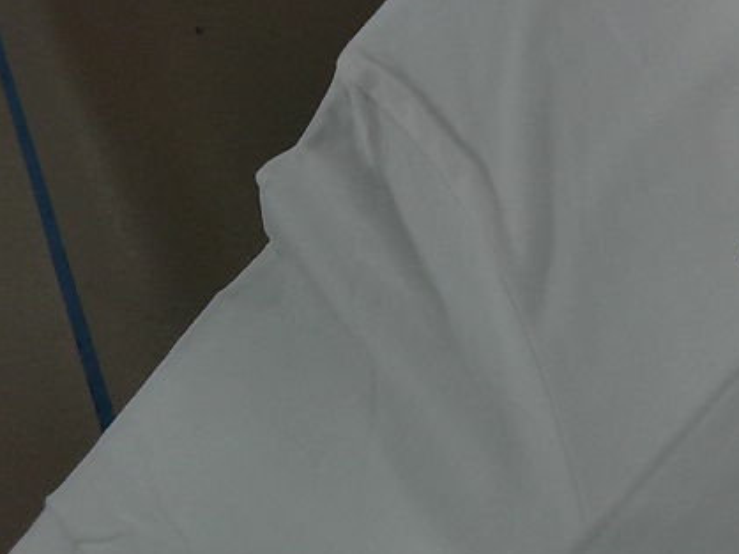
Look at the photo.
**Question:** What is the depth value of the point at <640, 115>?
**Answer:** 27.1 cm

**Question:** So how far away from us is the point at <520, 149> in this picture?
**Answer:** 29.2 cm

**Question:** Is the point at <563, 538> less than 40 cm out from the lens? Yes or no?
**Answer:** yes

